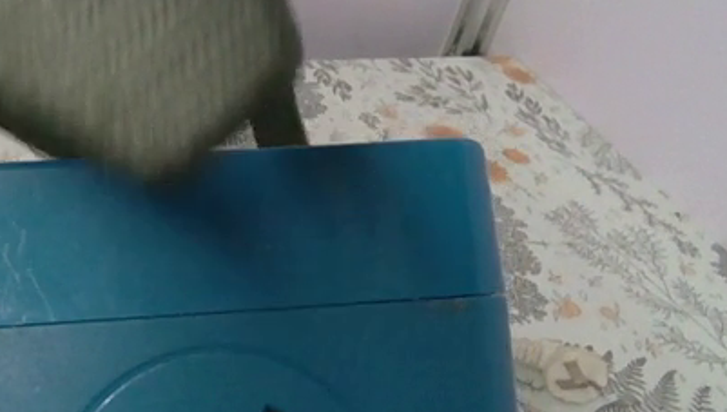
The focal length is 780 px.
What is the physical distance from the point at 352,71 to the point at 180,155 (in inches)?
25.06

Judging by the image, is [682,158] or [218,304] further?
[682,158]

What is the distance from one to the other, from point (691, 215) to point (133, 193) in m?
0.63

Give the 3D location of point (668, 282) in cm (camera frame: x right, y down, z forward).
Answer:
(20.1, 5.2, 56.9)

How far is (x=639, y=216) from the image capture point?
62.4cm

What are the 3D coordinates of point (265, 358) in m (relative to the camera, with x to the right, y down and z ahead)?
(-0.009, 0.014, 0.070)

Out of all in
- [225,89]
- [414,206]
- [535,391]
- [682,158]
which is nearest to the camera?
[225,89]

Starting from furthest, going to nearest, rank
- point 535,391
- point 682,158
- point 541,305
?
point 682,158 > point 541,305 > point 535,391

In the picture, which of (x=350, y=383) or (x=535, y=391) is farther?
(x=535, y=391)

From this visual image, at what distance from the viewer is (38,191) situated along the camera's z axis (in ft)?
0.22

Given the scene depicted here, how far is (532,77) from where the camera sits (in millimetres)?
762

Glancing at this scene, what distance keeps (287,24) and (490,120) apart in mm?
635

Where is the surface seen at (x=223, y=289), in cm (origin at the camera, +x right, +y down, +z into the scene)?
(-1.3, 0.8, 7.0)

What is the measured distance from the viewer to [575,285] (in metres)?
0.54

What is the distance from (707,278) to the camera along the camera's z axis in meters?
0.59

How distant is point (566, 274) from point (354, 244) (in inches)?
19.27

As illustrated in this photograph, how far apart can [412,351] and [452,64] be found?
27.06 inches

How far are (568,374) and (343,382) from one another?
1.377 feet

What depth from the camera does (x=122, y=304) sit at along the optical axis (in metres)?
0.07

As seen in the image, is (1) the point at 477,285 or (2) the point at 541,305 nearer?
(1) the point at 477,285

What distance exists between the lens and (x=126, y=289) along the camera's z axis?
6.8cm

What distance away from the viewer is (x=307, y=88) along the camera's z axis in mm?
640

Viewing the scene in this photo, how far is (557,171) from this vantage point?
2.110ft
